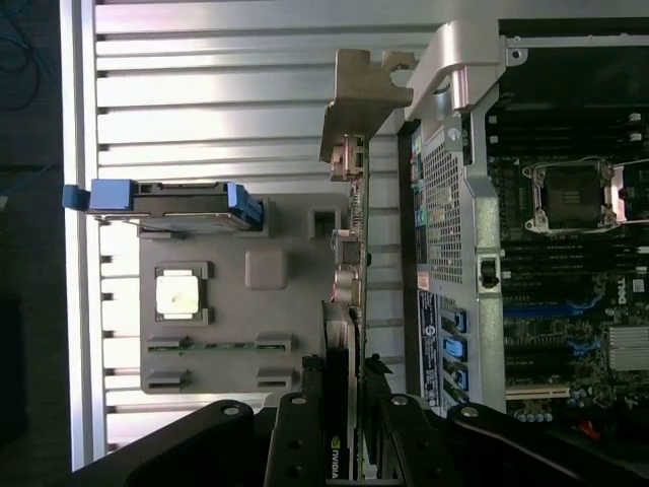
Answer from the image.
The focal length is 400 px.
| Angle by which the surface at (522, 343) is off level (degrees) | 0 |
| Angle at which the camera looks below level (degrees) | 86 |
